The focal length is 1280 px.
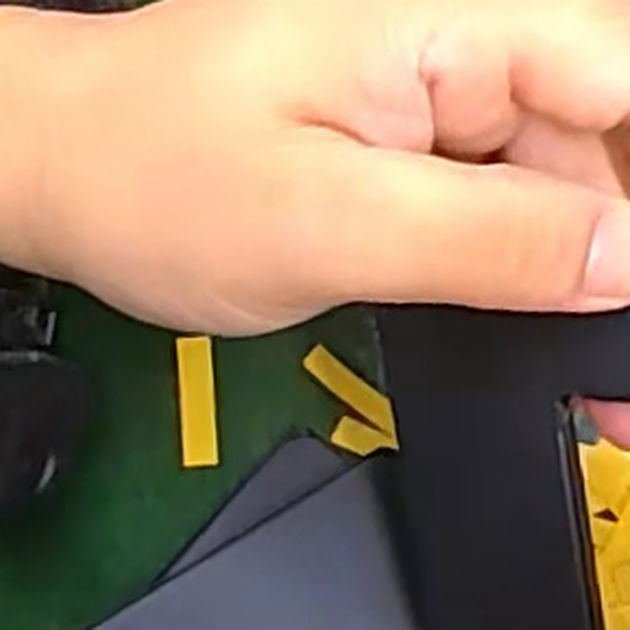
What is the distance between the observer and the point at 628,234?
0.184 m

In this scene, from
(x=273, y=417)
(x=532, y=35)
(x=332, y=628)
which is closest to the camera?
(x=532, y=35)

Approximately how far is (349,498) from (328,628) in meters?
0.027

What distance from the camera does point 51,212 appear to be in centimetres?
19.0

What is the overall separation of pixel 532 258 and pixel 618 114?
24mm

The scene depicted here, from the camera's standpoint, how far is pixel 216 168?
0.566 ft

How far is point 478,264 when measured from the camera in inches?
6.90

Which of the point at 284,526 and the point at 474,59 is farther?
the point at 284,526

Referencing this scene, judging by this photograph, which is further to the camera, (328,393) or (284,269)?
(328,393)

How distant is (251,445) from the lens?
28.4cm

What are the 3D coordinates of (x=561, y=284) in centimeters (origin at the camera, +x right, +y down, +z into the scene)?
(3.5, -0.4, 18.1)

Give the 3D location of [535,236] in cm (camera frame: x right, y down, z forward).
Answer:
(3.0, -1.1, 17.6)

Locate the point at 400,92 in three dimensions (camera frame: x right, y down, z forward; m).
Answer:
(0.012, -0.031, 0.177)

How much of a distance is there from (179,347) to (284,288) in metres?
0.114

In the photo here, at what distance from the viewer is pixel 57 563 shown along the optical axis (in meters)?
0.273

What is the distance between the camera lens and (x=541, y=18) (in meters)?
0.175

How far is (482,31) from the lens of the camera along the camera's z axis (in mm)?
174

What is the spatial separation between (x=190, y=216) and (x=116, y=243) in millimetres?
14

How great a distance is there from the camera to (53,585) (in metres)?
0.272

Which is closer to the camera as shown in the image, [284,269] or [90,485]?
[284,269]

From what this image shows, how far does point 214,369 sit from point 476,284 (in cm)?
11.9

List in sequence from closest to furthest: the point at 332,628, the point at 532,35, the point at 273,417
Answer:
the point at 532,35
the point at 332,628
the point at 273,417

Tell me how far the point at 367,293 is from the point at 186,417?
11.5cm
